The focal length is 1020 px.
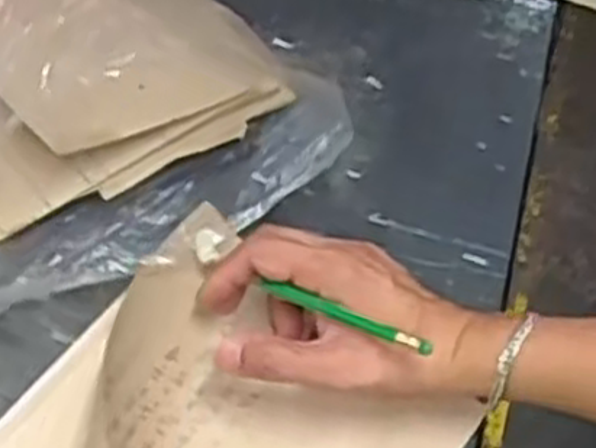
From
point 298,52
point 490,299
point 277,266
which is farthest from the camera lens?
point 298,52

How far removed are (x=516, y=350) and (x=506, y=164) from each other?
7.24 inches

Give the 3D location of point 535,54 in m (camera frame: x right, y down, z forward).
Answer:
(0.170, -0.121, 0.714)

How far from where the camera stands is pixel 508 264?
615 mm

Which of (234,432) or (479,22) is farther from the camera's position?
(479,22)

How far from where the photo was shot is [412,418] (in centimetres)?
56.3

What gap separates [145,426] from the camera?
0.54 m

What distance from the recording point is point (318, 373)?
518 mm

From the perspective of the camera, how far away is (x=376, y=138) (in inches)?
26.02

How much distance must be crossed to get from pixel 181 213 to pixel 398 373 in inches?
6.38

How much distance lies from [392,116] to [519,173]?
9.2cm

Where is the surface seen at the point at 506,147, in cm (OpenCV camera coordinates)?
(13.8, -5.1, 66.4)

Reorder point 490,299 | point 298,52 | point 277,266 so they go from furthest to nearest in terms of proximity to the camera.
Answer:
1. point 298,52
2. point 490,299
3. point 277,266

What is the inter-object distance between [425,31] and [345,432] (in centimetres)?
30.2

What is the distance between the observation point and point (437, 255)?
62.3 cm

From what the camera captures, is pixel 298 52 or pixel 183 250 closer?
pixel 183 250

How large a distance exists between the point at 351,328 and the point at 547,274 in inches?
47.72

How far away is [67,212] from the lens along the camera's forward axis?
1.919ft

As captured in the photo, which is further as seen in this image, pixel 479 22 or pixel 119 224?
pixel 479 22

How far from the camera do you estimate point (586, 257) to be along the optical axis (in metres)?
1.72

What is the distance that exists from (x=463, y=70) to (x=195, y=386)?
0.29 m

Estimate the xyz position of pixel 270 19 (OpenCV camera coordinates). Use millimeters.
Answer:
(-19, -144, 716)

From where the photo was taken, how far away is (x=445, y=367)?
1.690 feet
